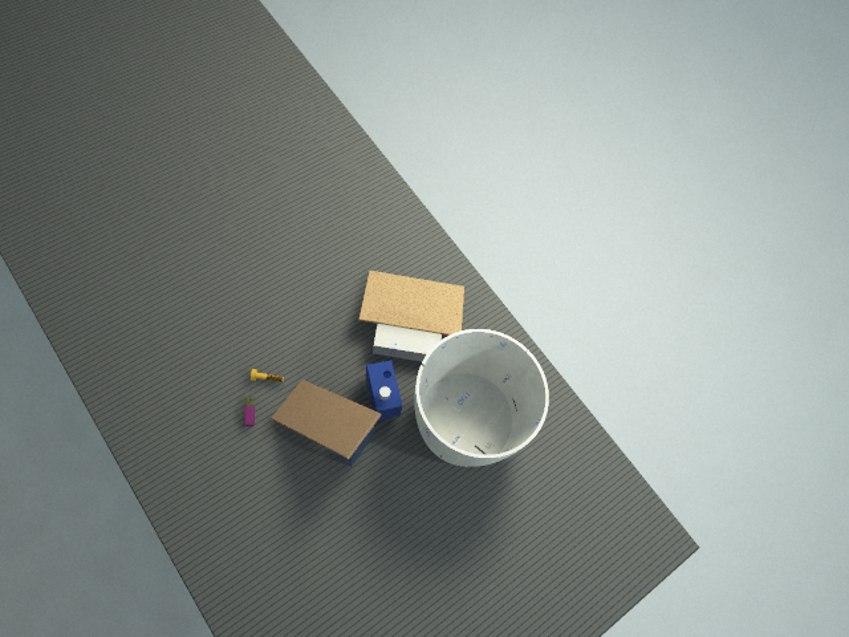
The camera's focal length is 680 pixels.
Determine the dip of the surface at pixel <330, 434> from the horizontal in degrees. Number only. 36
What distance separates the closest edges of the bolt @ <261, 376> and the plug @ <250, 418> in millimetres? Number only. 29
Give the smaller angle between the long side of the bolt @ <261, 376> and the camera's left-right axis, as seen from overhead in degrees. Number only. 8
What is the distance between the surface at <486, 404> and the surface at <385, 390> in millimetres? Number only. 184
